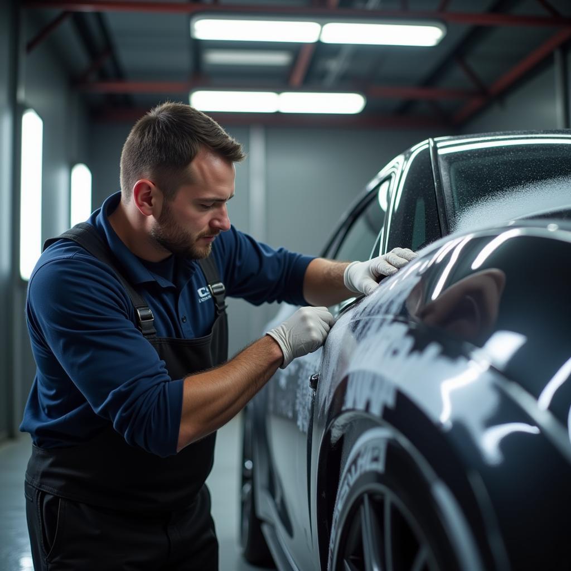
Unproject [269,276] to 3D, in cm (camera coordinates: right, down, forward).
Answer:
(-5, -3, 209)

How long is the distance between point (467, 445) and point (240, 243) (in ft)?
4.79

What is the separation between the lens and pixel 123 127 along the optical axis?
9.23m

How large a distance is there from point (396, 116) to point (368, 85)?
1.61m

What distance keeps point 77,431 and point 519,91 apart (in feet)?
25.7

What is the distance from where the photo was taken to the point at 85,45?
24.5 feet

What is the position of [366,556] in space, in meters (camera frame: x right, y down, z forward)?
(0.12, 0.39, 0.95)

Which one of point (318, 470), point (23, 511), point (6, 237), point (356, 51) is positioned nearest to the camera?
point (318, 470)

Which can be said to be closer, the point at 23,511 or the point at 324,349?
the point at 324,349

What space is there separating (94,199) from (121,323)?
8.17 meters

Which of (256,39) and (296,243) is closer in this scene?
(256,39)

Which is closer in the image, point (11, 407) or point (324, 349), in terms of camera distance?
point (324, 349)

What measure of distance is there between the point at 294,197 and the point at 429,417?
29.0ft

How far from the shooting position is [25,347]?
6.11 meters

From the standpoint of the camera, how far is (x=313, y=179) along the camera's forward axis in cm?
954

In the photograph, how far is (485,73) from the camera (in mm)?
8500

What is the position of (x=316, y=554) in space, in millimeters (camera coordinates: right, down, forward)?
(62, 541, 1317)

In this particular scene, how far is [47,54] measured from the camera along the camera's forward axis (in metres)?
6.93

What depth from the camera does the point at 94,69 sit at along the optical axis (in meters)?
7.74

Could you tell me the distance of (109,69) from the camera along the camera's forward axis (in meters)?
8.55

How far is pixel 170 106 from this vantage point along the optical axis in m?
1.76

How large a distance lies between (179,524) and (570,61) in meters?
6.70

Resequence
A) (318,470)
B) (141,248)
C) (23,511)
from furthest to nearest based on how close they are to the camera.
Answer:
1. (23,511)
2. (141,248)
3. (318,470)
